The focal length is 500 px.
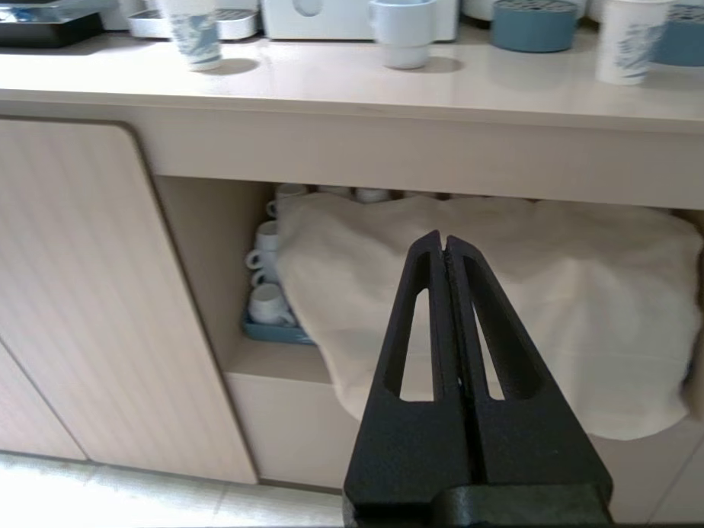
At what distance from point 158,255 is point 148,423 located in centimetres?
46.5

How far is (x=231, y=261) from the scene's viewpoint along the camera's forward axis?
892 millimetres

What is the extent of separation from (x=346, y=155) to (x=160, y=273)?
35.1 centimetres

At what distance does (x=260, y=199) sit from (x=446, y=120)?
531 millimetres

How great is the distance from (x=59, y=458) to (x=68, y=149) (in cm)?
91.6

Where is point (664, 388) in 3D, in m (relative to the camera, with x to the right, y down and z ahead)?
(0.498, 0.199, 0.749)

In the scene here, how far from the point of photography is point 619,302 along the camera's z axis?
741 millimetres

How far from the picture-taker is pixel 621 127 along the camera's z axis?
1.614ft

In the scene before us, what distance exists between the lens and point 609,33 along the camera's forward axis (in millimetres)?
534

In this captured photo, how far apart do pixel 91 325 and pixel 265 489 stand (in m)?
0.53

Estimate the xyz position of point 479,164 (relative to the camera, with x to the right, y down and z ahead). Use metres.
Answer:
(0.146, -0.113, 0.557)

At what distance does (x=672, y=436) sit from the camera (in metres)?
0.77

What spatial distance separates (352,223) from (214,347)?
0.31m

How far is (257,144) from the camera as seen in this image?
23.88 inches

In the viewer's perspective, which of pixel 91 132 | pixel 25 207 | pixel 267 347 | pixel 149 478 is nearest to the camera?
pixel 91 132

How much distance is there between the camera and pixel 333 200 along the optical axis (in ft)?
3.00

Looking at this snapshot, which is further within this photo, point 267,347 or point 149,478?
point 149,478

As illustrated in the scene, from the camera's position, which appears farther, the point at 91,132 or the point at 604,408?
the point at 604,408

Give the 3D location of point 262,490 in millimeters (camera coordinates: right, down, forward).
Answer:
(-196, 505, 1135)

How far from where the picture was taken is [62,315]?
2.874 ft

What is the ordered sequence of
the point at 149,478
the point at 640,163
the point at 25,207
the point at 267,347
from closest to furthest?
the point at 640,163 → the point at 25,207 → the point at 267,347 → the point at 149,478

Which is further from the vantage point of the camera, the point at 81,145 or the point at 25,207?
the point at 25,207

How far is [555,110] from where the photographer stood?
0.50 metres
